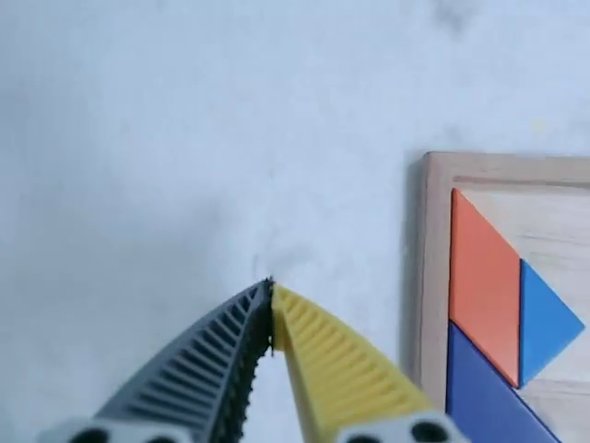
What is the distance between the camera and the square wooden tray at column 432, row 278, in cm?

16.3

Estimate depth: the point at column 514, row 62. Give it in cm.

17.0

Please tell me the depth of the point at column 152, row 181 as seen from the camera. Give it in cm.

17.1

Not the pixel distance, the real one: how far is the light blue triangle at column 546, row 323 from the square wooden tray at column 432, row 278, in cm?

4.6

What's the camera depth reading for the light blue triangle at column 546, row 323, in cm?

16.0

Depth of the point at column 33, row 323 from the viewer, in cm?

16.7

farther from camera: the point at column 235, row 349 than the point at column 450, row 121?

No

